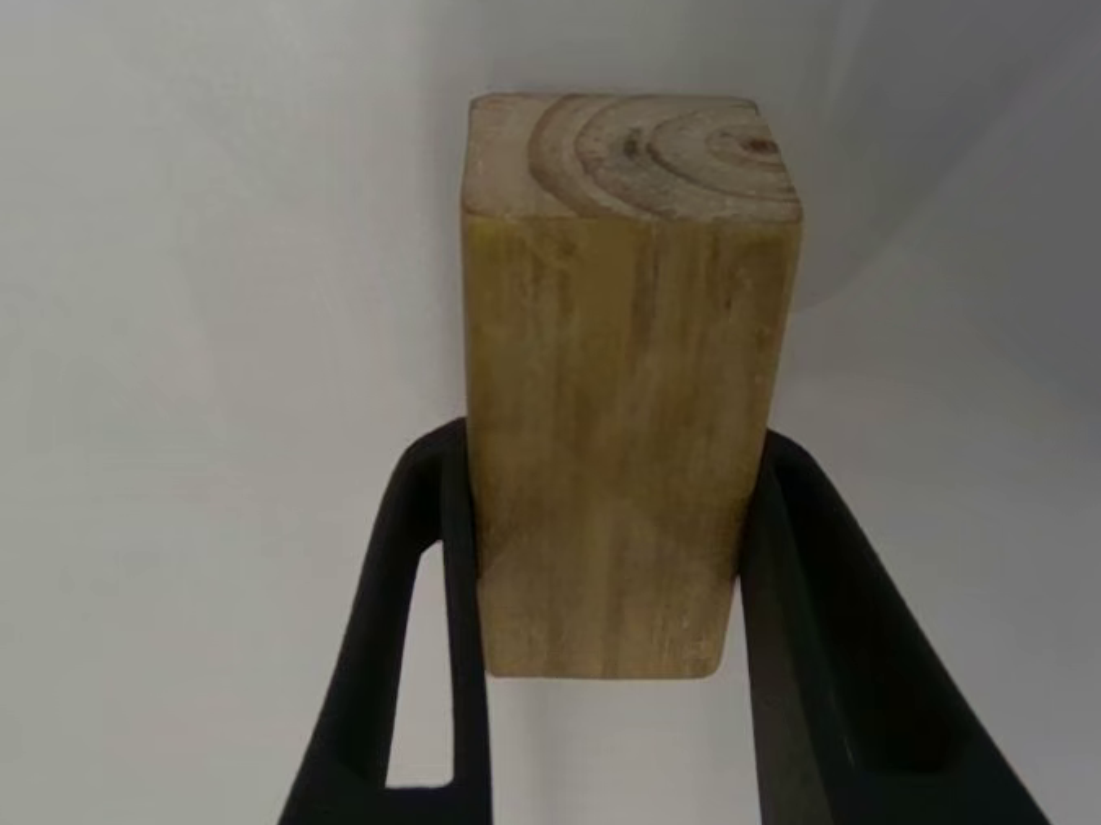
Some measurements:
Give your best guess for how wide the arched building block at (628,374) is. About 28mm.
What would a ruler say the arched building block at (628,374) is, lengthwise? About 63mm.
